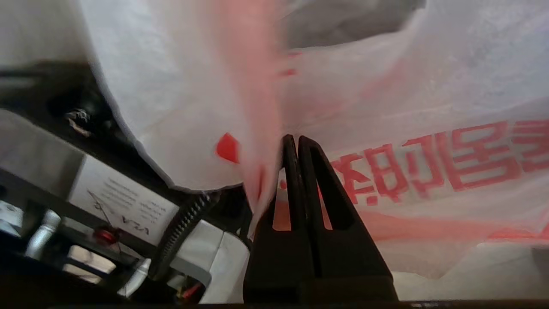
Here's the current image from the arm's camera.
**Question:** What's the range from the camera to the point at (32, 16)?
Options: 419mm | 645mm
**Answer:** 419mm

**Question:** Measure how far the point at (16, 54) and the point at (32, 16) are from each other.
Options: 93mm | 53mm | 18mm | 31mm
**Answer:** 93mm

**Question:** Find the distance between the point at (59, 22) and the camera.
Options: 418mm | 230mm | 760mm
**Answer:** 418mm

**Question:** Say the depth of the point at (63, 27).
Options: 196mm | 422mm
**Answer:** 422mm

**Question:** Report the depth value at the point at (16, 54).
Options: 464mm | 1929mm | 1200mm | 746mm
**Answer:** 464mm

